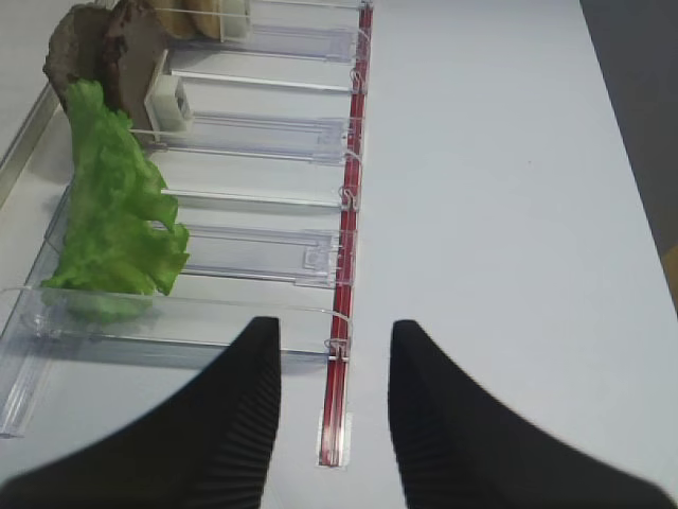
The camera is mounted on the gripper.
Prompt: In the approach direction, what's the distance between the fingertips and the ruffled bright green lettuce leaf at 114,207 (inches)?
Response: 5.6

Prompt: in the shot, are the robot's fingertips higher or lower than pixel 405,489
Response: higher

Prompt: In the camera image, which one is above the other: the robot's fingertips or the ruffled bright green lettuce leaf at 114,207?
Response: the ruffled bright green lettuce leaf at 114,207

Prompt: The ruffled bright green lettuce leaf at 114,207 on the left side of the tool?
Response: yes

